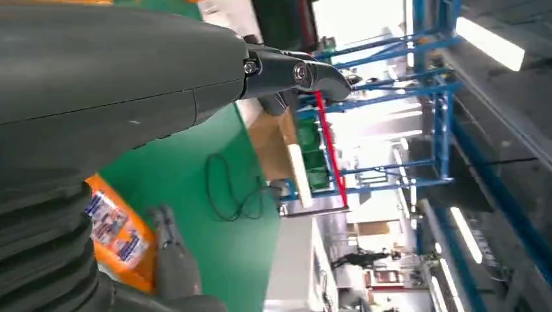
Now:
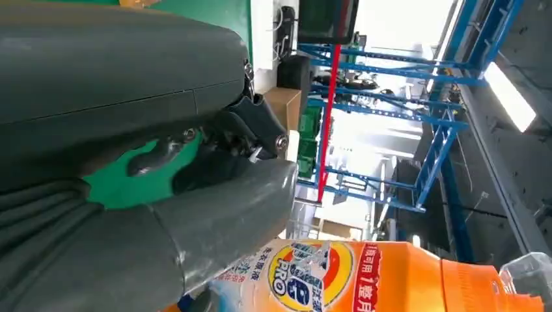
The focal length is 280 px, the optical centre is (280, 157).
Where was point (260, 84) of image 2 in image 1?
[247, 114]
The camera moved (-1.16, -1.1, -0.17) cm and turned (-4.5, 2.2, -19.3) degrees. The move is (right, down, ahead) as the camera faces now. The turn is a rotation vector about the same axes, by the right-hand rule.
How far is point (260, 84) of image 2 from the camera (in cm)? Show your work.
Same point in image 1: (247, 114)
Lens distortion: small
With the camera's turn undone = (247, 114) rotated by (4.5, -2.2, 19.3) degrees = (256, 81)
Parallax in x = 256 - 260 = -4 px, too small to triangulate
Depth by eye ~ 99.1 cm
